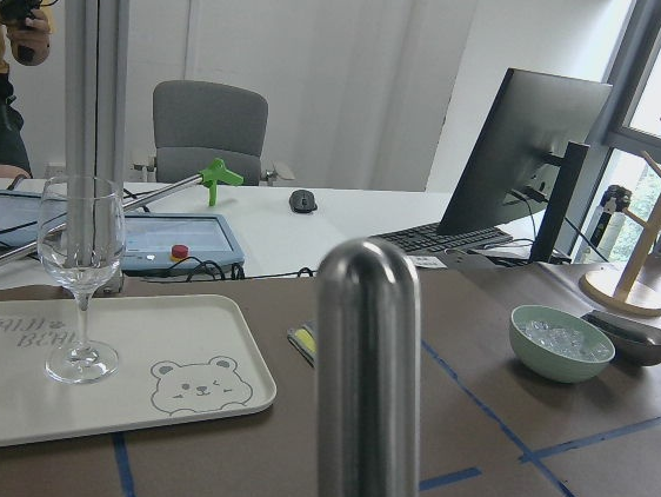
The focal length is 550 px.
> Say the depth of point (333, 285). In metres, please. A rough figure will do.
I'd say 0.10 metres.
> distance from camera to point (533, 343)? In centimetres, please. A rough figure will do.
Depth: 69 centimetres.
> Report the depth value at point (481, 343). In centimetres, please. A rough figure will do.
Approximately 77 centimetres.
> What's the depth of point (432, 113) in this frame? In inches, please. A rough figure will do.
I'd say 96 inches.
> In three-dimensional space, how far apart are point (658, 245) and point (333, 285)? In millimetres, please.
Close to 1375 millimetres.
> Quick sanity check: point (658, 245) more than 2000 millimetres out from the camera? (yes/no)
No.
